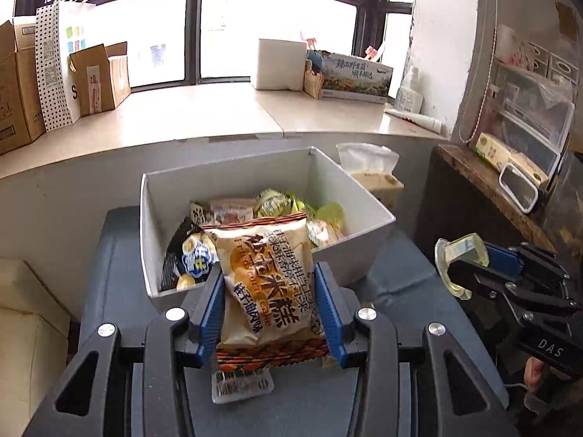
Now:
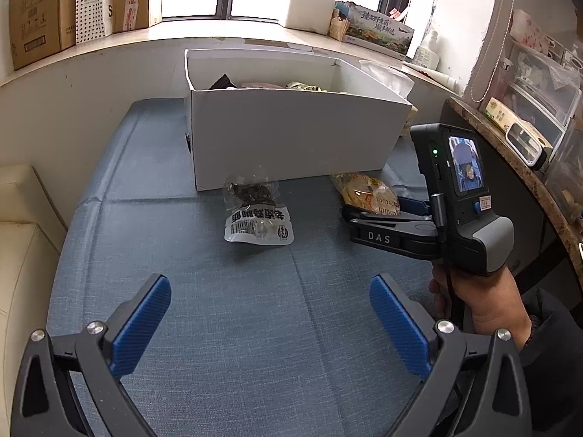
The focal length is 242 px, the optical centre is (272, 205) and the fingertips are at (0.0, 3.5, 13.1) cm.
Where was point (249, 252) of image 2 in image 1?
[236, 403]
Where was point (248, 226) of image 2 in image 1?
[231, 387]
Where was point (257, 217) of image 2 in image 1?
[238, 377]
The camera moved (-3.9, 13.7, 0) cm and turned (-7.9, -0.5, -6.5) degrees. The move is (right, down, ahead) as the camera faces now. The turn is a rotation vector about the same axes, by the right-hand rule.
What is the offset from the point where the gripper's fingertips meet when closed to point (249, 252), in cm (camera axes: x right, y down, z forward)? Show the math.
In image 1: (236, 403)
Lens distortion: too large to triangulate
Depth by eye ≈ 22.6 cm
Right of the camera = (x - centre x) * depth / focal length = (249 - 272) * 22.6 / 242 = -2.1 cm
Down from the camera = (y - centre y) * depth / focal length = (252 - 205) * 22.6 / 242 = 4.4 cm
Offset = (right, down, depth) - fingertips = (-2.1, 4.4, 22.6) - (0.0, 3.5, 13.1) = (-2.1, 0.9, 9.5) cm
Between the fingers? no
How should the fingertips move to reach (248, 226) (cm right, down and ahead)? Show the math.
In image 1: (231, 387)
Lens distortion: too large to triangulate
Depth by eye ≈ 22.5 cm
Right of the camera = (x - centre x) * depth / focal length = (248 - 272) * 22.5 / 242 = -2.2 cm
Down from the camera = (y - centre y) * depth / focal length = (226 - 205) * 22.5 / 242 = 2.0 cm
Offset = (right, down, depth) - fingertips = (-2.2, 2.0, 22.5) - (0.0, 3.5, 13.1) = (-2.2, -1.5, 9.4) cm
Between the fingers? no
